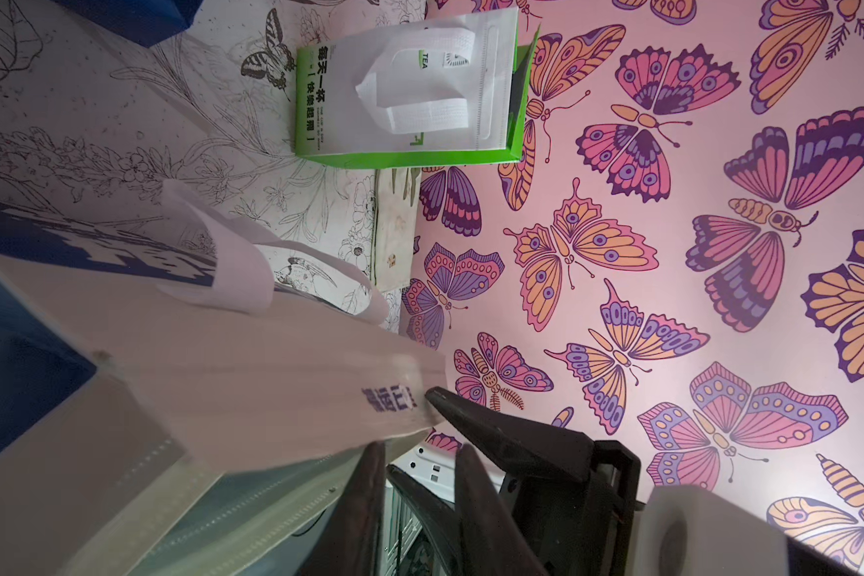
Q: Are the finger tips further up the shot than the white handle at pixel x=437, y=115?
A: no
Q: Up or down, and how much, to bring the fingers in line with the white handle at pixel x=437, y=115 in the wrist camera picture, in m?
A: 0.073m up
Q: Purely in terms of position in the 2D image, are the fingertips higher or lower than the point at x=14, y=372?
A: lower
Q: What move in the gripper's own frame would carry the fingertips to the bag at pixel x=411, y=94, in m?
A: 0.012m left, 0.089m up, 0.318m forward
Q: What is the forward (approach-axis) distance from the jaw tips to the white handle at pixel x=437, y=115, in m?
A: 0.280m
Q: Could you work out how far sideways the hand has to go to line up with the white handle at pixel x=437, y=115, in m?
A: 0.014m right
